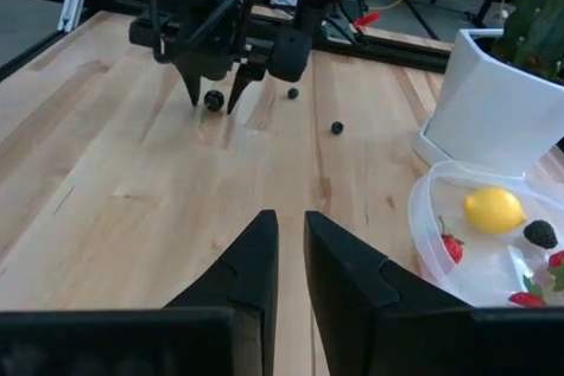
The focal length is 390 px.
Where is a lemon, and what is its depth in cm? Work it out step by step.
Position in the image: (495, 216)
Endpoints: (469, 222), (517, 198)
Span in pixels = √((517 - 469)² + (222 - 198)²) = 54 px
Physical span ≈ 5.0 cm
Depth = focal length × physical span / span in pixels = 390 × 5.0 / 54 = 36.1 cm
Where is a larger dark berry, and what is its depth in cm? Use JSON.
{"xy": [538, 231], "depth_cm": 35.8}
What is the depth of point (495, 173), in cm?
41.4
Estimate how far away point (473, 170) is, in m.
0.415
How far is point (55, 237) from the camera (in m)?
0.293
